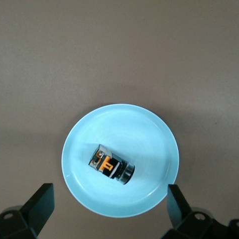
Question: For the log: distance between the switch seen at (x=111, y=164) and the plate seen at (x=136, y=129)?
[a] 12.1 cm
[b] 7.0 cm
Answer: [b]

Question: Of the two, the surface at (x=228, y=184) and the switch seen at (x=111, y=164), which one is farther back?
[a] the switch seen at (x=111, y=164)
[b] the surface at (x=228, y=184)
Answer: [b]

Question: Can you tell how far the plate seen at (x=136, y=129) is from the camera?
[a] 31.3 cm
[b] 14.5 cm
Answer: [a]

